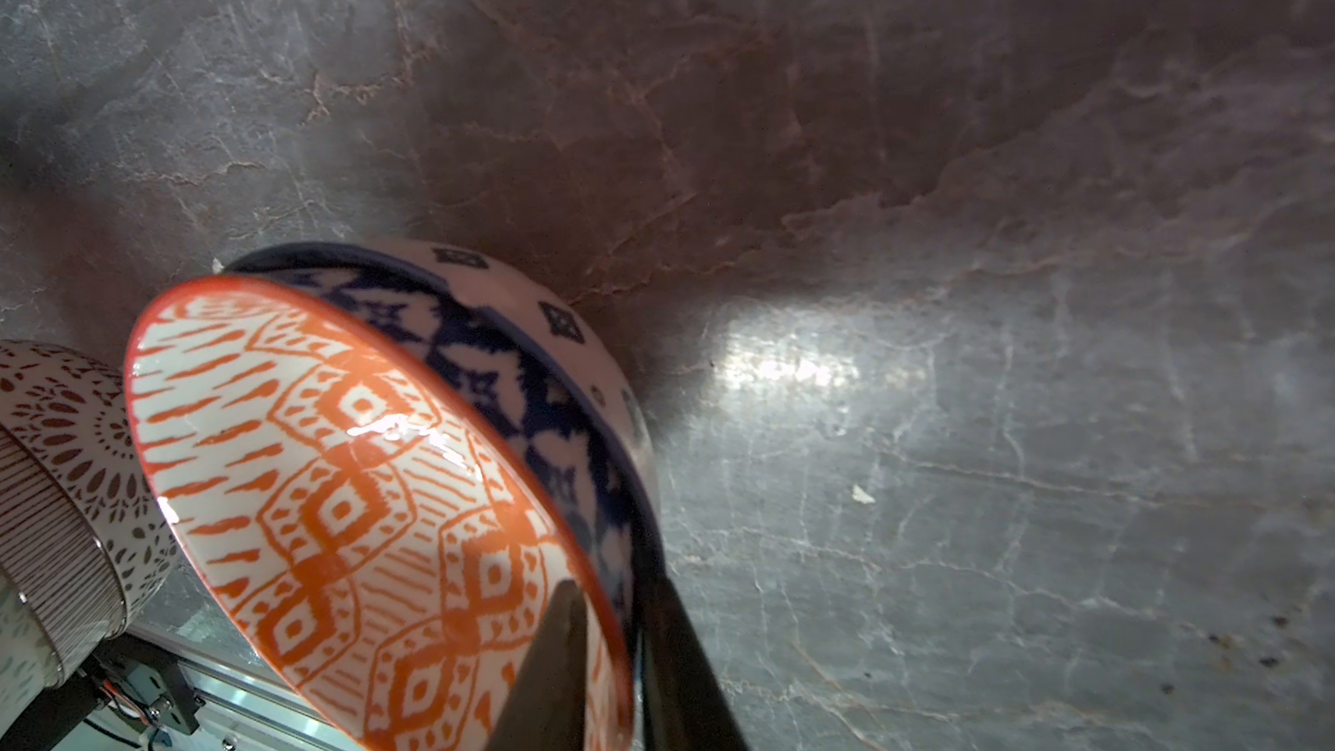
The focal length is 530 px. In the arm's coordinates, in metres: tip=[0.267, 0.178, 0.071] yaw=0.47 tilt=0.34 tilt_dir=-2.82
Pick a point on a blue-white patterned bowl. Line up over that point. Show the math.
Blue-white patterned bowl: at (592, 513)
Going straight down, the gripper lands at: (682, 415)
Gap right in the image ≈ -0.001 m
Gap up in the image ≈ 0.027 m (measured parallel to the ground, though from here the point appears below the landing spot)
Image right, in the arm's axes = (cos(yaw), sin(yaw)) = (cos(0.47), sin(0.47)) = (0.892, 0.453)
Image up, in the arm's axes = (-sin(yaw), cos(yaw)) = (-0.453, 0.892)
Move = gap right × image right + gap up × image up = -0.001 × (0.892, 0.453) + 0.027 × (-0.453, 0.892) = (-0.013, 0.024) m
Goal = tip + move = (0.267, 0.178) + (-0.013, 0.024) = (0.254, 0.202) m
Distance to move = √((-0.013)² + 0.024²) = 0.027 m
Lined up before the move (within 0.02 m)? 0.027 ≥ 0.02, so no
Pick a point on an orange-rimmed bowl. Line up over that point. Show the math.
Orange-rimmed bowl: at (378, 546)
Going straight down, the gripper lands at: (682, 415)
Gap right in the image ≈ -0.074 m
Gap up in the image ≈ -0.031 m
Image right, in the arm's axes = (cos(yaw), sin(yaw)) = (cos(0.47), sin(0.47)) = (0.892, 0.453)
Image up, in the arm's axes = (-sin(yaw), cos(yaw)) = (-0.453, 0.892)
Move = gap right × image right + gap up × image up = -0.074 × (0.892, 0.453) + (-0.031) × (-0.453, 0.892) = (-0.052, -0.061) m
Goal = tip + move = (0.267, 0.178) + (-0.052, -0.061) = (0.215, 0.117) m
Distance to move = √((-0.052)² + (-0.061)²) = 0.080 m
Lined up before the move (within 0.02 m)? 0.080 ≥ 0.02, so no
